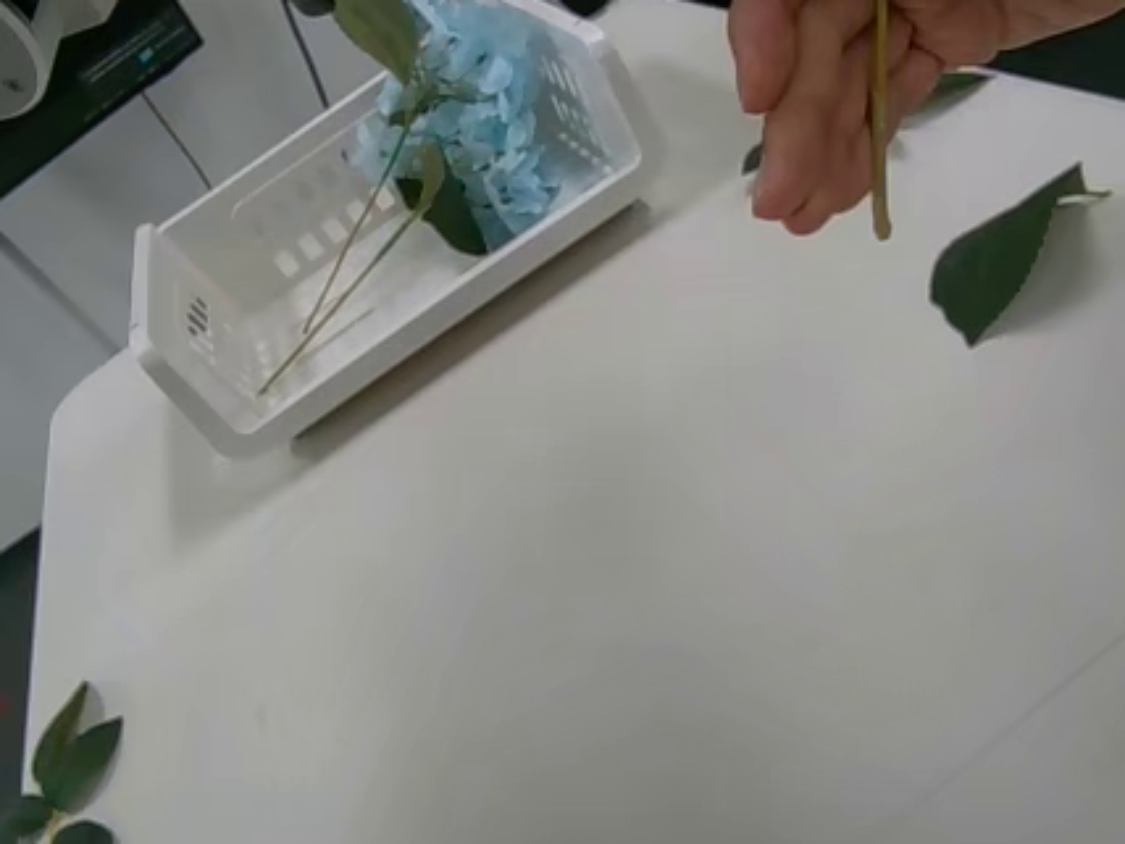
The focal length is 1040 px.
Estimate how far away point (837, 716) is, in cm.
38.2
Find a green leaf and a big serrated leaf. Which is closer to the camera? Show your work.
Green leaf: pixel (984, 274), depth: about 49.2 cm
Big serrated leaf: pixel (80, 771), depth: about 56.5 cm
Depths: 49.2 < 56.5
Answer: green leaf
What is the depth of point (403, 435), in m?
0.665
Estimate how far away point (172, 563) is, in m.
0.687
